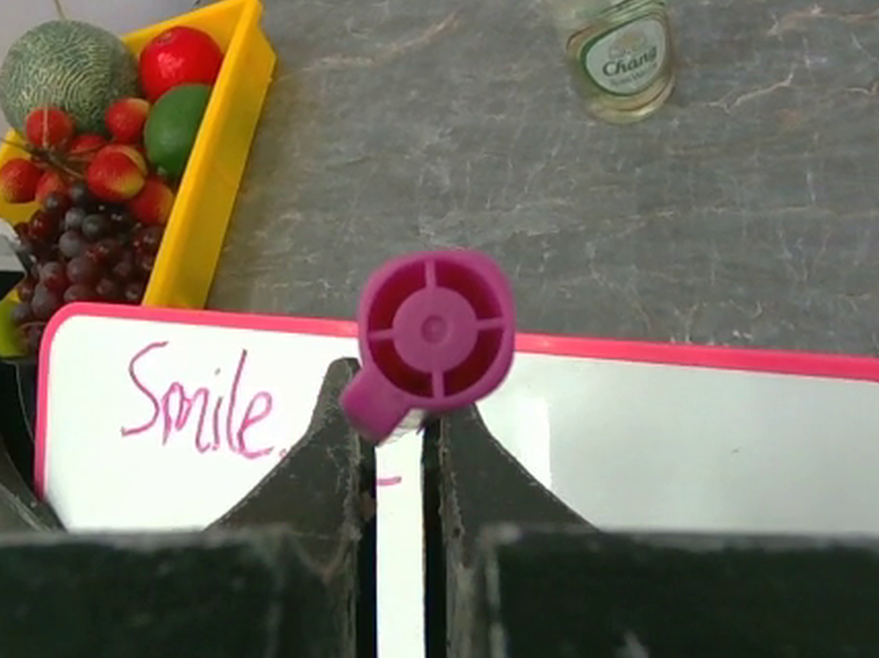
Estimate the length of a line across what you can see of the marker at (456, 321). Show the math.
Actual size ≈ 1.7 cm
Edge pixels: (361, 360), (512, 300)
Size in the image = √((512 - 361)² + (360 - 300)²) = 162 px
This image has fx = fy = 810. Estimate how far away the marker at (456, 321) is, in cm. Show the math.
Distance = focal length × actual size / size in the image = 810 × 1.7 / 162 = 8.5 cm
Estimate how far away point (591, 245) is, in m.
0.48
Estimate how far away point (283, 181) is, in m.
0.63
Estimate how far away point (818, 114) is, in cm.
46.8
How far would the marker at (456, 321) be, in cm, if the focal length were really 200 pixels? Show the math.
Distance = focal length × actual size / size in the image = 200 × 1.7 / 162 = 2.1 cm
